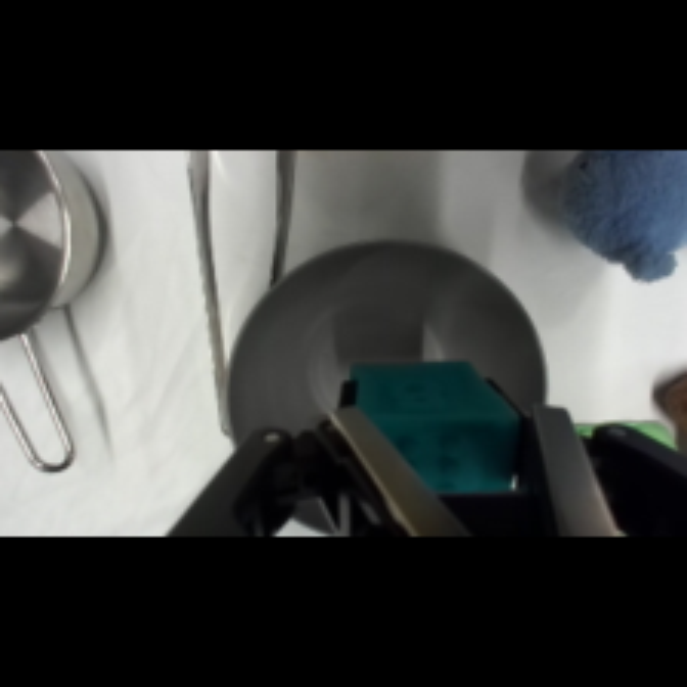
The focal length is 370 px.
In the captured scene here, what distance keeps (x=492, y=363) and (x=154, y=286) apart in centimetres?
22.2

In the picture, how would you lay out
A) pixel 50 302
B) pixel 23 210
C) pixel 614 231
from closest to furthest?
1. pixel 614 231
2. pixel 50 302
3. pixel 23 210

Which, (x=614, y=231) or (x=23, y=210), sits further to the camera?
(x=23, y=210)

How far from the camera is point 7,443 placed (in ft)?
0.872

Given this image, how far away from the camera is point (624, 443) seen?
0.330ft

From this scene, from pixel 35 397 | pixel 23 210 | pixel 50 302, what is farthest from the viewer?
pixel 35 397

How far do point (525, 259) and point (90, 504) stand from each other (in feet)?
1.176

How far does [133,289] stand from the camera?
0.800 feet

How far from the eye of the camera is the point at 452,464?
4.78 inches

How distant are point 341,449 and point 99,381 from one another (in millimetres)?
230

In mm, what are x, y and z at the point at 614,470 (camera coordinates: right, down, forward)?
(75, 34, 103)

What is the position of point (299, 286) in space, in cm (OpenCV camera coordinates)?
(-2.5, -3.3, 20.1)

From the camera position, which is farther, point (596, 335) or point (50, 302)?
point (596, 335)

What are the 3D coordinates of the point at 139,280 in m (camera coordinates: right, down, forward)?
(-0.134, -0.044, 0.242)

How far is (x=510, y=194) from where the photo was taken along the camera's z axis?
23.5cm

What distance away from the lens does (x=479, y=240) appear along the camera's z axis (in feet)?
0.792

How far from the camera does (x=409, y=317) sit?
247mm

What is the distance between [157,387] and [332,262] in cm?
15.8

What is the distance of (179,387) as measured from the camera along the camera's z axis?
0.259 metres

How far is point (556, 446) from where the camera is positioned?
93 mm

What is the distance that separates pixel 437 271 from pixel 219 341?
149 mm

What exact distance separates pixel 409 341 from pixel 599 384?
0.143 m
